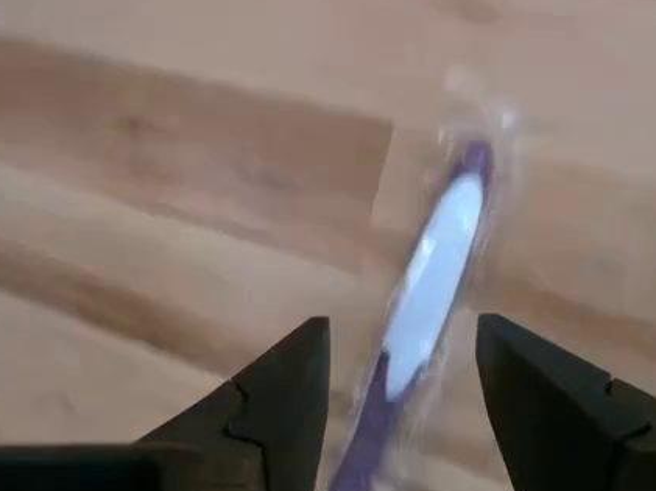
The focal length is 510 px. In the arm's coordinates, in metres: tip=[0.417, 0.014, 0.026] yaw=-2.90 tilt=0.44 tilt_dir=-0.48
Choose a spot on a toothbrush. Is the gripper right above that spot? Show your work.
Toothbrush: pixel (438, 262)
Spot straight below the gripper: (436, 308)
Gap right in the picture ≈ 0.001 m
Gap up in the picture ≈ 0.012 m
Picture right, in the arm's axes = (cos(yaw), sin(yaw)) = (cos(-2.90), sin(-2.90)) = (-0.971, -0.239)
Picture up, in the arm's axes = (-sin(yaw), cos(yaw)) = (0.239, -0.971)
Move = gap right * picture right + gap up * picture up = 0.001 * (-0.971, -0.239) + 0.012 * (0.239, -0.971) = (0.002, -0.012) m
Target = tip + move = (0.417, 0.014) + (0.002, -0.012) = (0.419, 0.002) m
Distance to move = sqrt(0.002^2 + (-0.012)^2) = 0.012 m
Lined up (within 0.02 m)? 0.012 < 0.02, so yes
